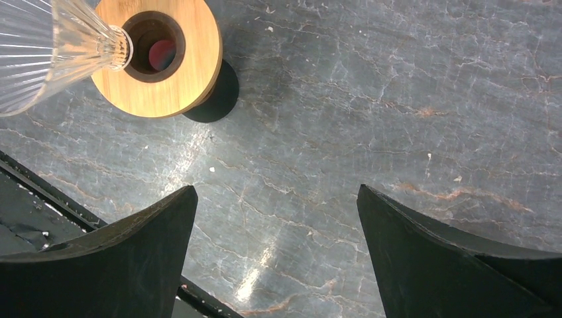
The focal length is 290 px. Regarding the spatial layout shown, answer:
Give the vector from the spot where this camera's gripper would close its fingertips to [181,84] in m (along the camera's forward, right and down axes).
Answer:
(0.094, -0.082, -0.082)

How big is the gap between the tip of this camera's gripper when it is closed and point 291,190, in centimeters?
23.7

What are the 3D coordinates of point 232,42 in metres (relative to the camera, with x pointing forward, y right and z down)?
(0.383, -0.064, -0.157)

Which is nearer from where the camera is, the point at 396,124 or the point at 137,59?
the point at 137,59

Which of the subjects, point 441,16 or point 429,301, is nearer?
point 429,301

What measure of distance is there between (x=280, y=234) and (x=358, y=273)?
0.116 m

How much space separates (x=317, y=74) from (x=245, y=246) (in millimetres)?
252

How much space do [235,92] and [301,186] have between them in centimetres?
15.3

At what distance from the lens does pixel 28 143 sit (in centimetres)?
40.9

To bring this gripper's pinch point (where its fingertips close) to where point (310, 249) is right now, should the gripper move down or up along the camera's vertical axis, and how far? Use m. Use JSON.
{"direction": "down", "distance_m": 0.104}

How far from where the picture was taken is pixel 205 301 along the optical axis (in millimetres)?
405

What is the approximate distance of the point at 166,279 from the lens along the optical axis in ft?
0.361

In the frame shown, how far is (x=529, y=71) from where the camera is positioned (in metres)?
0.358

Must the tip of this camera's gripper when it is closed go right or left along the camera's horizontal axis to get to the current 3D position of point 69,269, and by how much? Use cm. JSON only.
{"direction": "left", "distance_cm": 4.3}

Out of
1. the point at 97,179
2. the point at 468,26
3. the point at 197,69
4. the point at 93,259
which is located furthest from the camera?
the point at 97,179

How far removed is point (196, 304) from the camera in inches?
15.88

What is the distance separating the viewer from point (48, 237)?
41.1 cm

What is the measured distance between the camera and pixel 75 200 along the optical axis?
0.407 metres

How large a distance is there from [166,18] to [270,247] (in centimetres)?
29.4

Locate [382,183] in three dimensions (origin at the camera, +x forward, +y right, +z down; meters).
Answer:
(0.376, 0.136, 0.031)

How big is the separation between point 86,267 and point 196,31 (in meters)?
0.222

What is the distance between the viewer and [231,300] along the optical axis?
1.300ft

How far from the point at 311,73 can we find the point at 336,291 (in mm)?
295

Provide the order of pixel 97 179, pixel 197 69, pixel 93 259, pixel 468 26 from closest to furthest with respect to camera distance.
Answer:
1. pixel 93 259
2. pixel 197 69
3. pixel 468 26
4. pixel 97 179

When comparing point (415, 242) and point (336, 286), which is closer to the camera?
point (415, 242)

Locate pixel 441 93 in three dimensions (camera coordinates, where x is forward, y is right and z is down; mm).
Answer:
(367, 208, -85)

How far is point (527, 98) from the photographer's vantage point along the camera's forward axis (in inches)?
14.15
